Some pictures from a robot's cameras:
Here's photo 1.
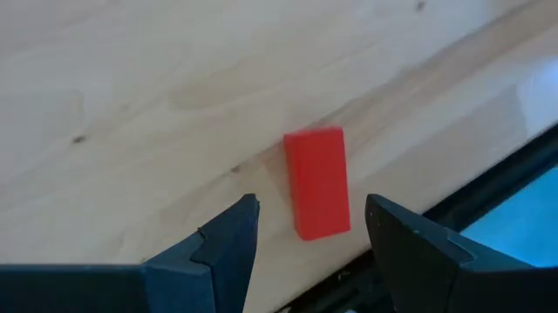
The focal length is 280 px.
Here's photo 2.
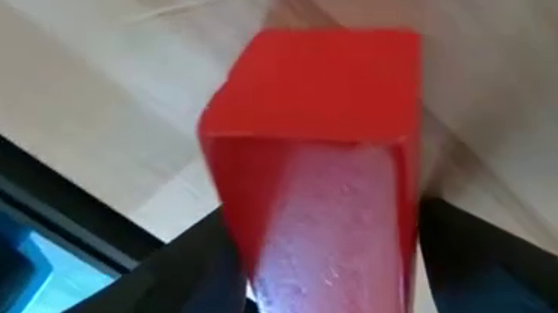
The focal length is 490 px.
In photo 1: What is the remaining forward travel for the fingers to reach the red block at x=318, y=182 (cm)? ~4.7 cm
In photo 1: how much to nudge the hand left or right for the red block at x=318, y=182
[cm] Right: 1.0 cm
